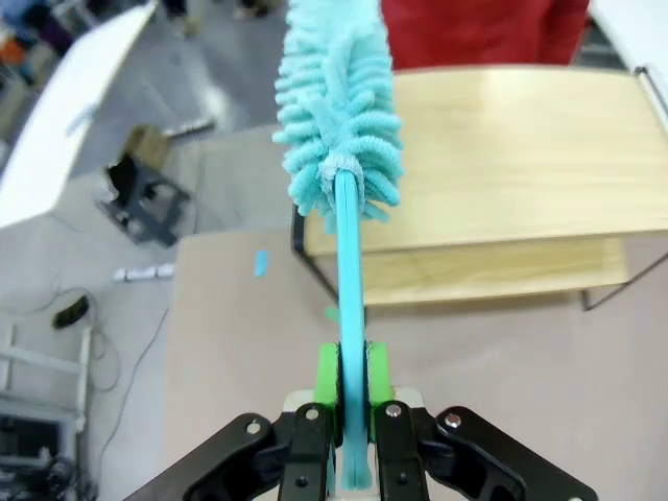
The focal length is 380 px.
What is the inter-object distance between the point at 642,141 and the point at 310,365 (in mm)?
584

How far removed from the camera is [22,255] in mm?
2241

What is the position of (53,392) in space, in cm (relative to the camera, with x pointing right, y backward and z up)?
(-169.1, -167.7, -79.7)

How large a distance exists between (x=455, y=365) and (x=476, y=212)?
357mm

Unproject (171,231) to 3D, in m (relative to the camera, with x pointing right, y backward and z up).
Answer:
(-0.903, -1.892, 0.143)

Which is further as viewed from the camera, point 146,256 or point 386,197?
point 146,256

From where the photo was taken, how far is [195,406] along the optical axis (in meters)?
0.641

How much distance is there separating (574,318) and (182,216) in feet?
6.356

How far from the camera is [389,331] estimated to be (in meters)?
0.623

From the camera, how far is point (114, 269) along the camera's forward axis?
6.335 feet

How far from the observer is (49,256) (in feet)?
7.011

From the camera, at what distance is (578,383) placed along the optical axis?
0.520 m

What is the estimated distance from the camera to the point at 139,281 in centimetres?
185.8

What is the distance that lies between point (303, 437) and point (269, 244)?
2.150 ft

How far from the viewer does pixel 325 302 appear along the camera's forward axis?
0.666 metres

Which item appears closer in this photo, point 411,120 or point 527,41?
point 411,120

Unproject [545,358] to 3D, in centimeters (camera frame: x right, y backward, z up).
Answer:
(33.8, -54.9, -16.6)

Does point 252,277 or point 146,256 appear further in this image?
point 146,256

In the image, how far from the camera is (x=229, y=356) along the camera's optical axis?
66.5 cm

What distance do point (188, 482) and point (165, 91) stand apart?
9.852 feet

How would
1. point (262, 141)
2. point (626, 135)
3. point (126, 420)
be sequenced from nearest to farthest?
point (626, 135)
point (126, 420)
point (262, 141)

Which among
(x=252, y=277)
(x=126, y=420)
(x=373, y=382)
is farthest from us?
(x=126, y=420)

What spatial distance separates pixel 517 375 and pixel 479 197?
15.03 inches
